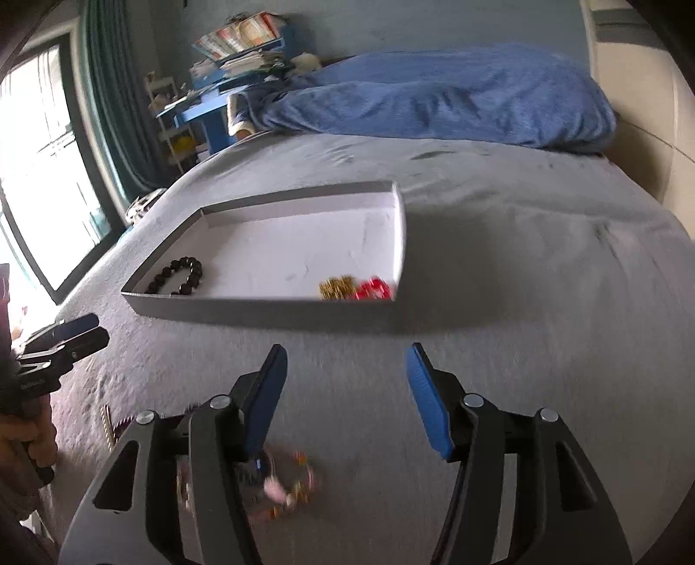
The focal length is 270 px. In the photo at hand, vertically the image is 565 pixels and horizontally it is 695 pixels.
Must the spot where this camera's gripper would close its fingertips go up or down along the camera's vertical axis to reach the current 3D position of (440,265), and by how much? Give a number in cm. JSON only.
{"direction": "up", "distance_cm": 5.4}

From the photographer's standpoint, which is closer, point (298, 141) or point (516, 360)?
point (516, 360)

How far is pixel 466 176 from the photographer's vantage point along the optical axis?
385 millimetres

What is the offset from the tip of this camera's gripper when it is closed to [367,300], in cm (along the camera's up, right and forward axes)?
(2.7, 1.3, 2.8)

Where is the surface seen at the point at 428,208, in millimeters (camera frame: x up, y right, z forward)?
(95, 106, 312)

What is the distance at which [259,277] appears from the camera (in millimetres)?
256

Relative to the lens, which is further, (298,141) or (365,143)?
(298,141)

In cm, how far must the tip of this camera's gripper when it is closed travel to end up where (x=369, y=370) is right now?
4.3

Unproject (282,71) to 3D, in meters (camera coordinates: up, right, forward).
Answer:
(1.217, -0.350, 1.139)

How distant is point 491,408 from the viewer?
6.8cm

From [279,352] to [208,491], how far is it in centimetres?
7.3

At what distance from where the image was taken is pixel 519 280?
19.8 cm

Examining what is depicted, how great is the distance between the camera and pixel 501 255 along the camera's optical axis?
0.742 ft

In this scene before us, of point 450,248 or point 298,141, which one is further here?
point 298,141

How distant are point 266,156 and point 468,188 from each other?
554mm

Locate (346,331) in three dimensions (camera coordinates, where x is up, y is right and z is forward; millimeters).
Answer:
(-32, 2, 184)

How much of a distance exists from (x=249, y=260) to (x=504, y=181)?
1.328 feet

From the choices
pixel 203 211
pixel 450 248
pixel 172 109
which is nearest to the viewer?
pixel 450 248

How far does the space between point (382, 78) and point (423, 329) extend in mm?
1010

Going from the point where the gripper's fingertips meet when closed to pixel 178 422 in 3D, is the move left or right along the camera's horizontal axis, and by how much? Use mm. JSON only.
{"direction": "left", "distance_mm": 56}

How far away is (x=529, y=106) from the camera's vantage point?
50.0 centimetres

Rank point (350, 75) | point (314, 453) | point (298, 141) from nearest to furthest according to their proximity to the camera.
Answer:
point (314, 453) → point (298, 141) → point (350, 75)

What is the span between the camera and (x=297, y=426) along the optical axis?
0.142m

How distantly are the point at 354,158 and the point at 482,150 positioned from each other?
0.308 m

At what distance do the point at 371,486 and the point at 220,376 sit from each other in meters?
0.130

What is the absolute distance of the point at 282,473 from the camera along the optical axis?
0.392 ft

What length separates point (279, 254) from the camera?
0.279 meters
